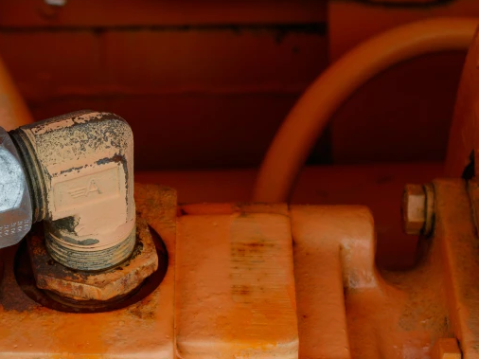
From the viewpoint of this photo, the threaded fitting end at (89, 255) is 19 inches away.
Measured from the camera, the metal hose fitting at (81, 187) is 19 inches away.
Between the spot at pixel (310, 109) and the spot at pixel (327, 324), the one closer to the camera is the spot at pixel (327, 324).
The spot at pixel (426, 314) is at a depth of 21 inches.
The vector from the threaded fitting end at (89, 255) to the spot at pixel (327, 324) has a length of 4 inches.
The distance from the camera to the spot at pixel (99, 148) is 18 inches.
